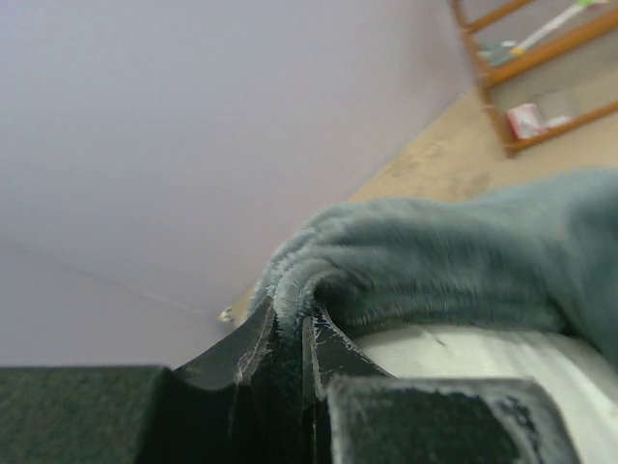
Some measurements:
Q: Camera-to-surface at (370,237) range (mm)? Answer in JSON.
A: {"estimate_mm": 155}
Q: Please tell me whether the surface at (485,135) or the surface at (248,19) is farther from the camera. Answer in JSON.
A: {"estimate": "surface at (485,135)"}
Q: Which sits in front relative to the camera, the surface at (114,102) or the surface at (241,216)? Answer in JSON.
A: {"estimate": "surface at (114,102)"}
